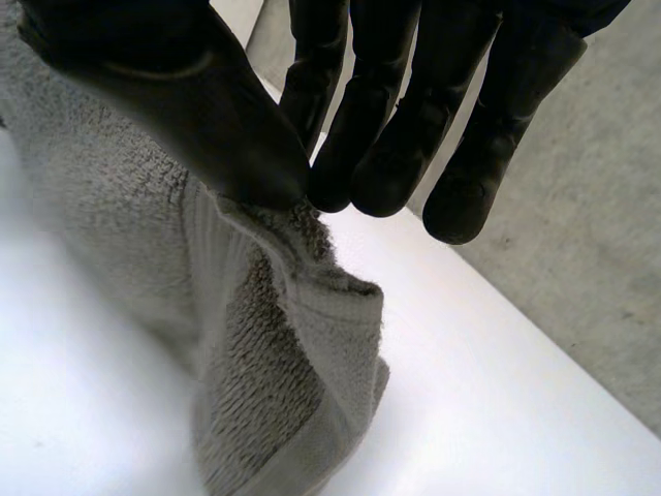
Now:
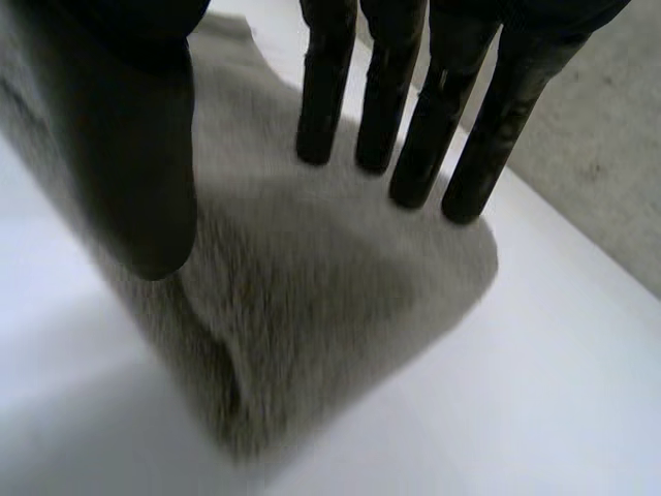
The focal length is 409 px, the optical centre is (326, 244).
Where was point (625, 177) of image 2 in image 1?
[528, 247]
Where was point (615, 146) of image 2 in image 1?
[518, 221]
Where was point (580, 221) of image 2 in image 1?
[498, 283]
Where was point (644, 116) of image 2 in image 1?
[536, 199]
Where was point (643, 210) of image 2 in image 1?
[544, 274]
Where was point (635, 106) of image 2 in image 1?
[529, 191]
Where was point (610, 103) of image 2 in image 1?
[511, 188]
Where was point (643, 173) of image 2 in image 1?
[541, 244]
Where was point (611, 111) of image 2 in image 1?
[513, 193]
